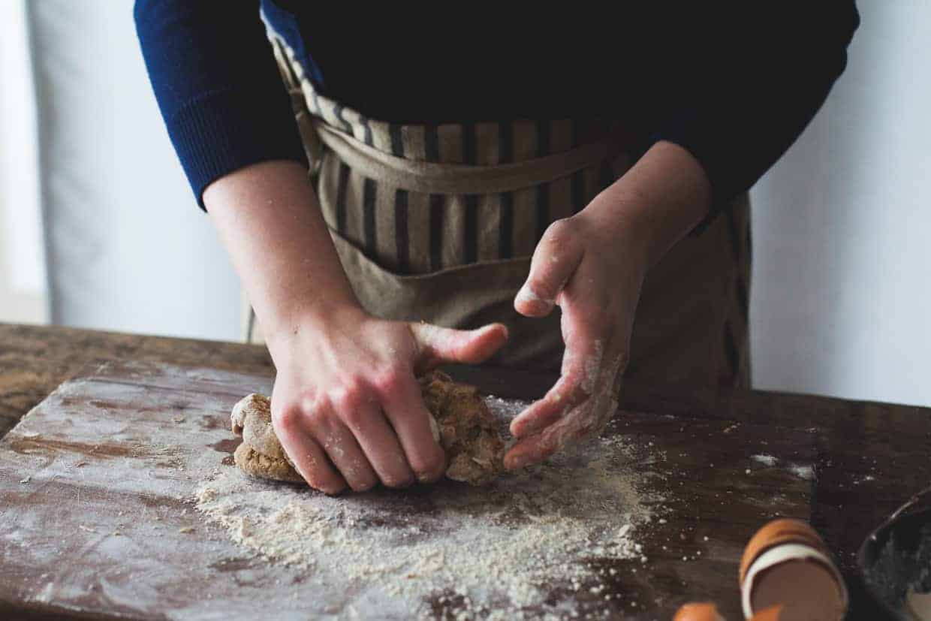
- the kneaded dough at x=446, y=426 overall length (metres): 0.160
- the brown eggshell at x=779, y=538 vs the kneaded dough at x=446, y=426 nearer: brown eggshell
